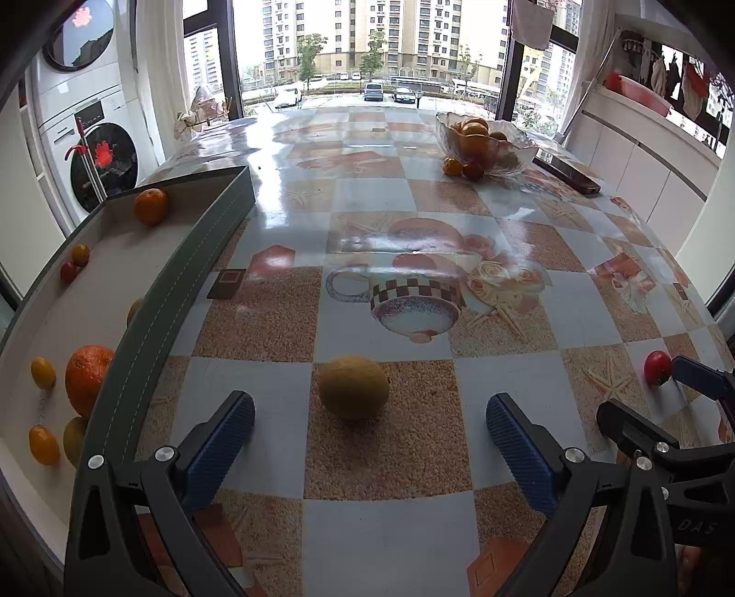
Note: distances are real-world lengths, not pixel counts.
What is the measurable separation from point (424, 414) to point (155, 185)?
0.974 ft

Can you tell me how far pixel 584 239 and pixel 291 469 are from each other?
0.288 meters

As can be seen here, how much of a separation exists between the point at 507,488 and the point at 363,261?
14.3cm

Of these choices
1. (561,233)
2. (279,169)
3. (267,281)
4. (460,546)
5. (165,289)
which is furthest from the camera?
(279,169)

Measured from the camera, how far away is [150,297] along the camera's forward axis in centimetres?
10.5

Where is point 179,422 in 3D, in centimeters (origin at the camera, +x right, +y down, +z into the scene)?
(-8.8, 5.0, 10.2)

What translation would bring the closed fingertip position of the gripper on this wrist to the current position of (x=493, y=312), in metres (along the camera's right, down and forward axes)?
(0.068, -0.036, 0.016)

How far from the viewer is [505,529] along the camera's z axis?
78 mm

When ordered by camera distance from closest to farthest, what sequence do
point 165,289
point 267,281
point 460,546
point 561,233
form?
point 460,546 < point 165,289 < point 267,281 < point 561,233

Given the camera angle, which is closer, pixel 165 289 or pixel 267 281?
pixel 165 289

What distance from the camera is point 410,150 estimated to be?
0.301m

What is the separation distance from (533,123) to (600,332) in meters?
2.198

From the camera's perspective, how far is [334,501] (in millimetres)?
88

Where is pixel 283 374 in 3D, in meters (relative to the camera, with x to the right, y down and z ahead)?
(-0.039, 0.028, 0.122)

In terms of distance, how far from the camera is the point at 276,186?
0.237m

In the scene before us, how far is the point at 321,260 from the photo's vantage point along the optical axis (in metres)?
0.170

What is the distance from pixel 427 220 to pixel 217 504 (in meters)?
0.214

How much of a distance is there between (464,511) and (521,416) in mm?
43

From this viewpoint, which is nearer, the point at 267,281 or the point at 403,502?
the point at 403,502

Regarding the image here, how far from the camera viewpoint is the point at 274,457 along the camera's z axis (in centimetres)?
9.8

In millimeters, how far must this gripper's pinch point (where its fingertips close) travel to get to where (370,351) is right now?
18

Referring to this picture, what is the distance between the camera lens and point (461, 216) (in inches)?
8.13

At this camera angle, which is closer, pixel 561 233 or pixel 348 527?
pixel 348 527

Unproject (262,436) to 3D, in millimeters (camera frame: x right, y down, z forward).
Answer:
(-44, 51, 103)

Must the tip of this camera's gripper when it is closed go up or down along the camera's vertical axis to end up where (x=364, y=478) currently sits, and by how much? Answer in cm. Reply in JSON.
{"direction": "down", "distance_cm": 2.8}

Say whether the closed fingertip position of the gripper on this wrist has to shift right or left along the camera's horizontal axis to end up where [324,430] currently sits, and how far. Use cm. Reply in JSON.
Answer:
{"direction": "left", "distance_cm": 1.8}

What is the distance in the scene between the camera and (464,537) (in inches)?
3.06
